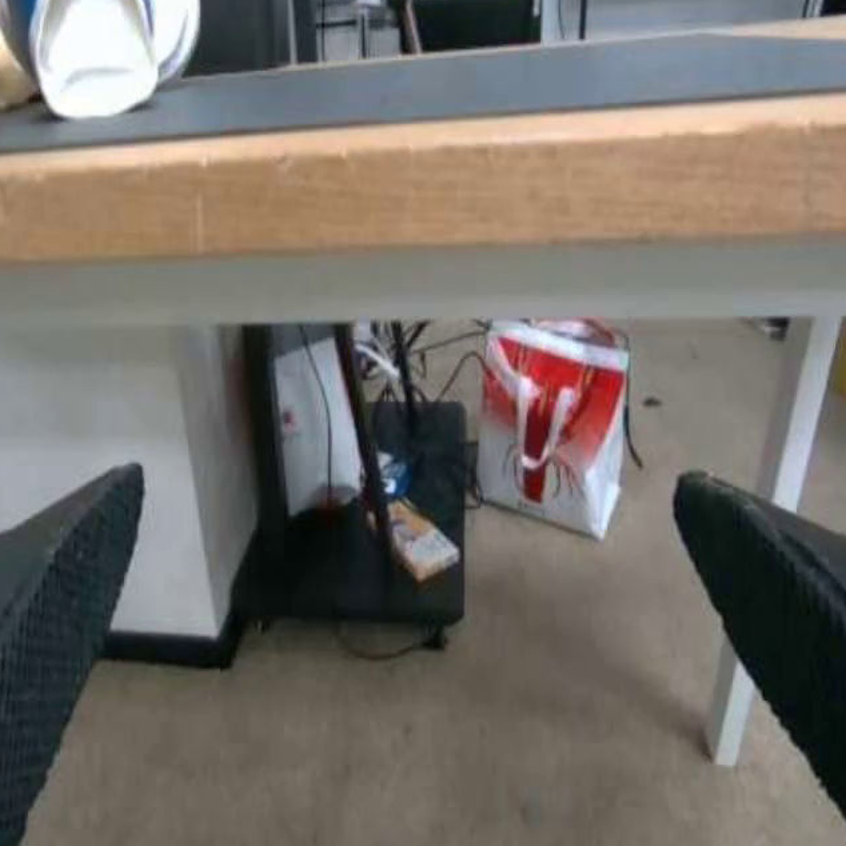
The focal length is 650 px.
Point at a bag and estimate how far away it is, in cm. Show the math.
Location: (550, 450)
Edge pixels: (482, 421), (622, 431)
Size in the image = sqrt((622 - 482)^2 + (431 - 421)^2) = 140 px
Actual size: about 28.1 cm
Distance from the camera = focal length * actual size / size in the image = 650 * 28.1 / 140 = 130.5 cm
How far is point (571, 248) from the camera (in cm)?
17.1
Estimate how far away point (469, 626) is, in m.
1.18
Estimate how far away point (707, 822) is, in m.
0.85
